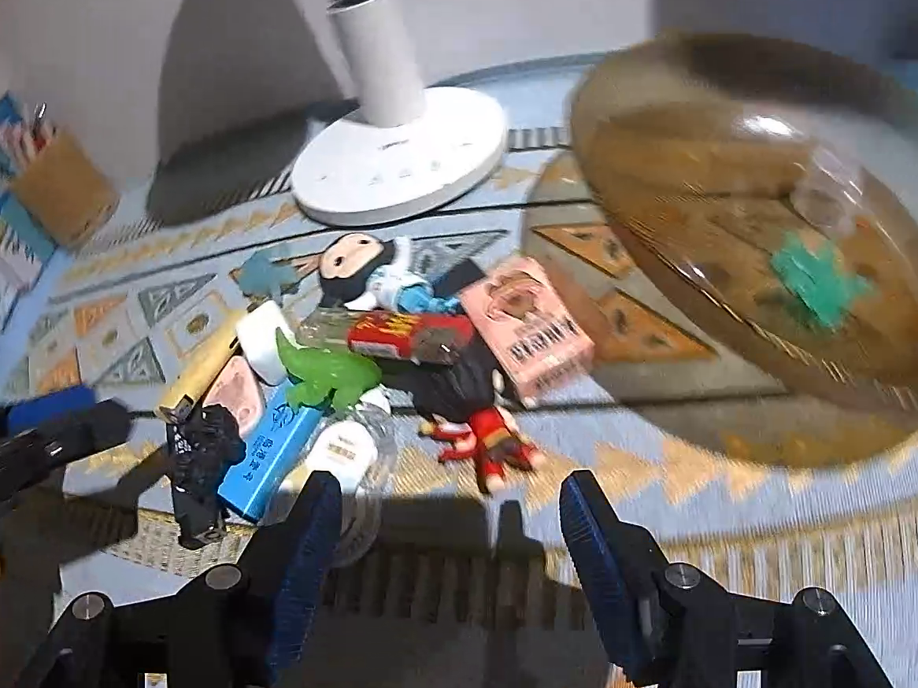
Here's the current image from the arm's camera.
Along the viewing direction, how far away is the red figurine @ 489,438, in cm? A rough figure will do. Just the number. 18
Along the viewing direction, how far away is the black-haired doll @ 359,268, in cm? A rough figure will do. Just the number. 22
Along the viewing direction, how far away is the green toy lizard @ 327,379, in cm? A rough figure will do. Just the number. 20
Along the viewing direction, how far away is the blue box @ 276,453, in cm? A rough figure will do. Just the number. 20
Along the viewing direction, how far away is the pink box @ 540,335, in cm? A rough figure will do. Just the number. 19
